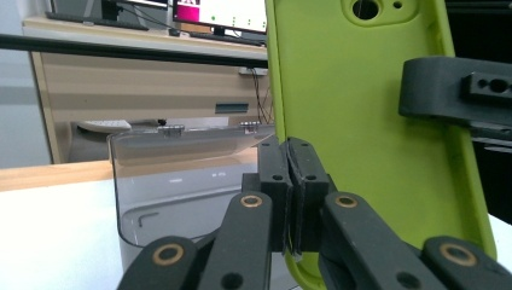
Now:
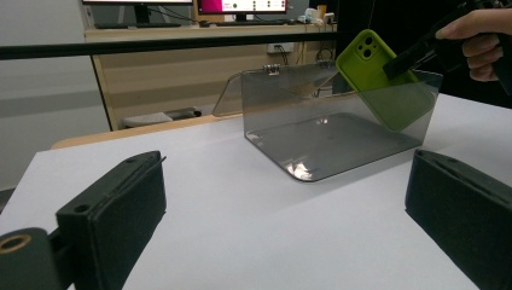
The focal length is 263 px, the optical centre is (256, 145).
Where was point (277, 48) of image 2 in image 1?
[249, 70]
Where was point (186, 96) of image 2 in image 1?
[142, 106]
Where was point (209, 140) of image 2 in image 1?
[66, 218]
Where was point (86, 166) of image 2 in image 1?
out of view
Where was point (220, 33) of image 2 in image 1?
[188, 45]
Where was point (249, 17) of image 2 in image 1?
[227, 32]
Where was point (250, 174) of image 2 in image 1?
out of view
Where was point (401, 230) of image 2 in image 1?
out of view
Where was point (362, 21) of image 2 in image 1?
hidden
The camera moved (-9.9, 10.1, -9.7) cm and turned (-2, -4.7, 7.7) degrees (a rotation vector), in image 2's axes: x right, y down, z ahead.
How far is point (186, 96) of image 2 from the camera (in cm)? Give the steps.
Same point in image 1: (142, 106)
Lens distortion: small
Without the rotation = (142, 106) rotated by (2, 4.7, -7.7) degrees = (162, 112)
Disparity in x = 162 - 186 = -24 px
Pixels from centre = 162 - 256 = -94 px
Depth = (focal length * move right - pixels from centre * move ahead) / disparity = (263 * (-9.9) - (-94) * (-9.7)) / (-24) = (-2603.7 - 911.8) / (-24) = -3515.5 / (-24) = 146.5 cm
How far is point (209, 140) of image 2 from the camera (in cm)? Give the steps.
Same point in image 1: (66, 218)
Lens distortion: small
Without the rotation = (66, 218) rotated by (2, 4.7, -7.7) degrees = (109, 227)
Disparity in x = 109 - 209 = -100 px
Pixels from centre = 109 - 256 = -147 px
Depth = (focal length * move right - pixels from centre * move ahead) / disparity = (263 * (-9.9) - (-147) * (-9.7)) / (-100) = (-2603.7 - 1425.9) / (-100) = -4029.6 / (-100) = 40.3 cm
